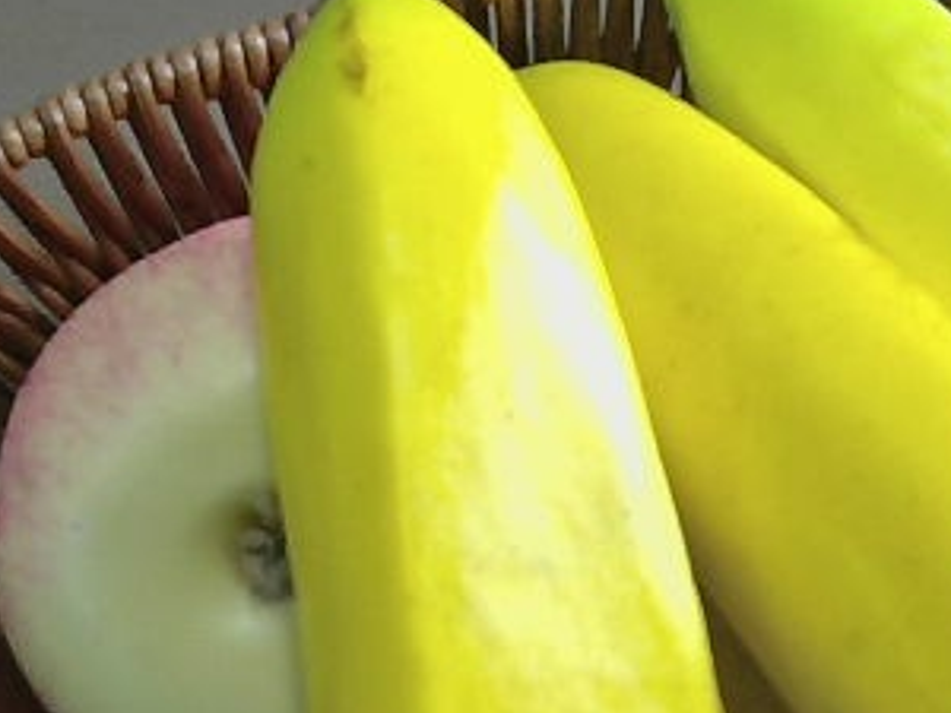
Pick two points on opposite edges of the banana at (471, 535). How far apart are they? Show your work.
Physical size ≈ 3.6 cm
Opposite edges: (292, 553), (674, 515)
Apparent size = √((674 - 292)² + (553 - 515)²) = 384 px
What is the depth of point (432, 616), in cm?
12.6
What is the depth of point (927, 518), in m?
0.144
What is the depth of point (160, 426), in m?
0.172
